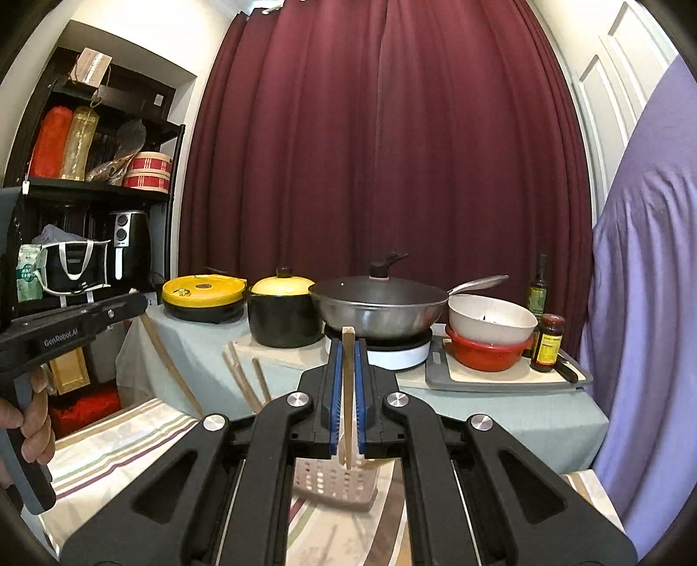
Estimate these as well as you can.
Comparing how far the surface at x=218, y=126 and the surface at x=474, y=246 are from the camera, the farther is the surface at x=218, y=126.
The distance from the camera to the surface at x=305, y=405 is 7.5 cm.
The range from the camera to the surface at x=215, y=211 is 113.4 cm.
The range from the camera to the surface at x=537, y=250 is 78.8 cm.
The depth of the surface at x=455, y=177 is 85.7 cm.
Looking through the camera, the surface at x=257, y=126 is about 102.8 cm away.
